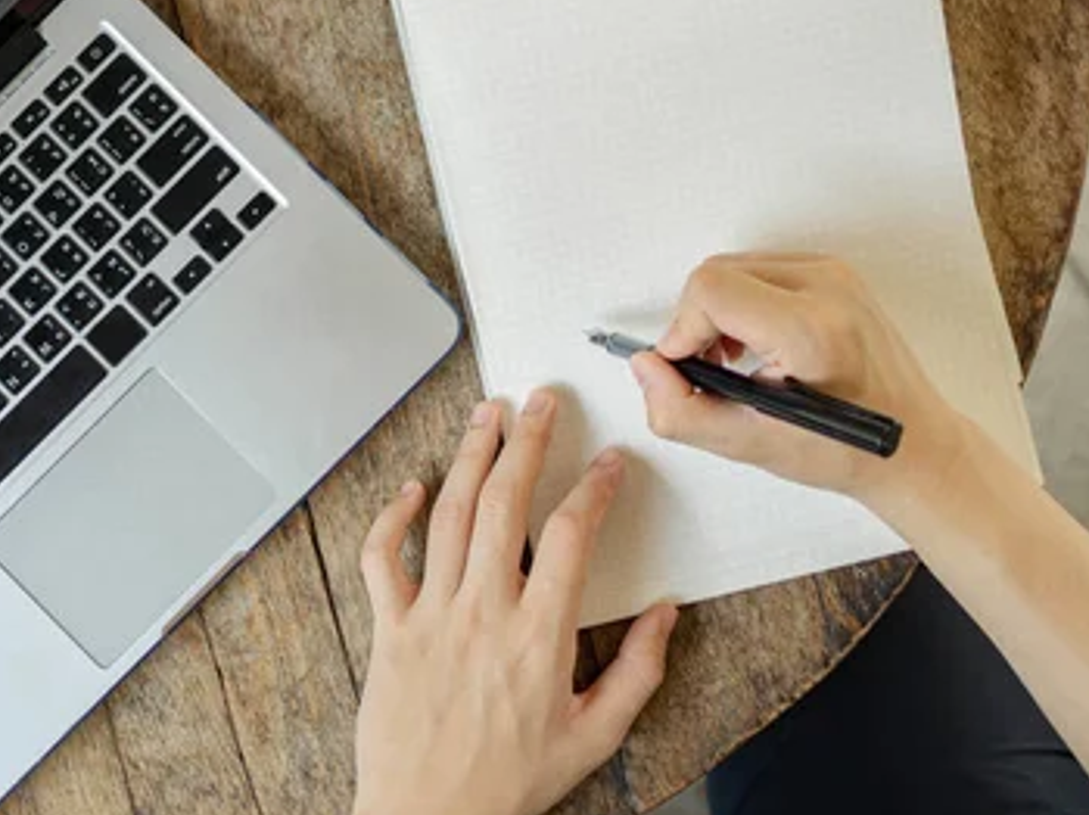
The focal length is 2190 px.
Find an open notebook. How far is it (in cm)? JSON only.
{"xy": [695, 129], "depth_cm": 89.6}
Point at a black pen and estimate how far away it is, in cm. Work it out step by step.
Position in the image: (776, 399)
Endpoints: (589, 334), (897, 440)
Apparent size = √((897 - 589)² + (440 - 334)²) = 326 px
Actual size ≈ 12.3 cm
Depth = focal length · actual size / apparent size = 2190 · 12.3 / 326 = 82.6 cm
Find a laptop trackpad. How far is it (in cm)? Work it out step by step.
Position in the image: (129, 517)
Endpoints: (45, 611), (216, 430)
Apparent size = √((216 - 45)² + (611 - 430)²) = 249 px
Actual size ≈ 10.4 cm
Depth = focal length · actual size / apparent size = 2190 · 10.4 / 249 = 91.5 cm
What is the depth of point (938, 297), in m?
0.895
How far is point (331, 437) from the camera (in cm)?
91.0
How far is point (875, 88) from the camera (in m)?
0.894
